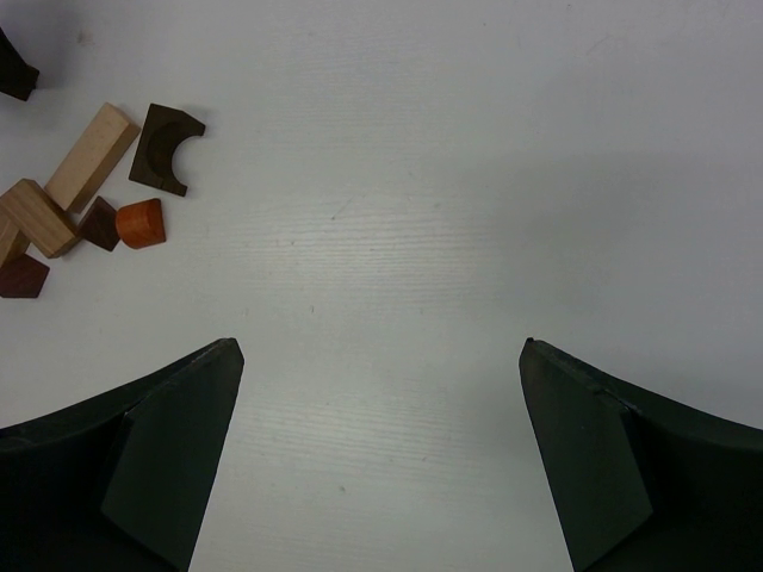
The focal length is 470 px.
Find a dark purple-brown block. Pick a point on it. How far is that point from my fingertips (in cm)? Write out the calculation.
Where the fingertips would meet: pixel (377, 350), depth ≈ 14.9 cm
Dark purple-brown block: pixel (22, 277), depth ≈ 38.3 cm
Ahead = object depth - fingertip depth = 38.3 - 14.9 = 23.4 cm
Right of the fingertips ≈ -29.4 cm
Down from the fingertips ≈ -2.7 cm
Total distance = √(ahead² + right² + down²) = √(23.4² + (-29.4)² + (-2.7)²) = 37.7 cm
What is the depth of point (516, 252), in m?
0.313
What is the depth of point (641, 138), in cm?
30.0
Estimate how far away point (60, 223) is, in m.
0.367
